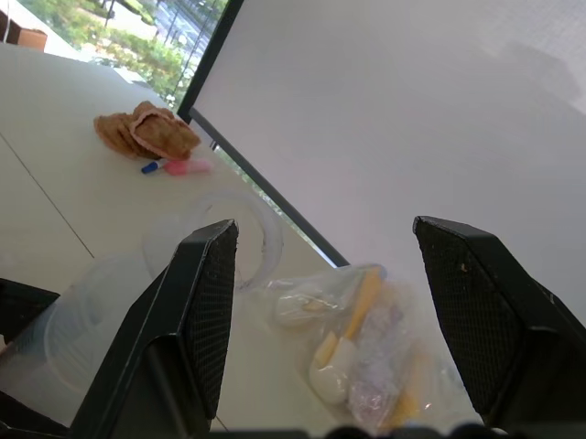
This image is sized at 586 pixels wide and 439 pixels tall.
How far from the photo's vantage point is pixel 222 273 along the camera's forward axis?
85mm

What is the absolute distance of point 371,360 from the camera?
42.0 centimetres

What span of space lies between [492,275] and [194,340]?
0.056m

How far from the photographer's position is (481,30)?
576 mm

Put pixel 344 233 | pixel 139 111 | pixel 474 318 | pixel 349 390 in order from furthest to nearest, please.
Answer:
pixel 344 233 → pixel 139 111 → pixel 349 390 → pixel 474 318

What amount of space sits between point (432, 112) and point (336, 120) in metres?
0.182

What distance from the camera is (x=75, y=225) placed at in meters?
0.434

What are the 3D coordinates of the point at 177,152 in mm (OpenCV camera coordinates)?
(-189, -115, 619)

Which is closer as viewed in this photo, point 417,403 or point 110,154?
point 417,403

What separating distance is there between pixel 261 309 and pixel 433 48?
520 mm

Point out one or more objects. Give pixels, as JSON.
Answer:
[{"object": "ring-shaped plunger handle", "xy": [245, 239]}]

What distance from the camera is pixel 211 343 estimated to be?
0.072m

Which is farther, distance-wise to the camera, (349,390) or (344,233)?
(344,233)

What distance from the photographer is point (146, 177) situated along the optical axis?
1.965 ft

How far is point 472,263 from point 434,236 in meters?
0.020

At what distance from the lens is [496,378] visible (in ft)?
0.215

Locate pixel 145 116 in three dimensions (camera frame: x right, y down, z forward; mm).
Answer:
(-223, -160, 564)

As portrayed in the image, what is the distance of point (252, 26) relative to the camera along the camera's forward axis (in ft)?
2.652
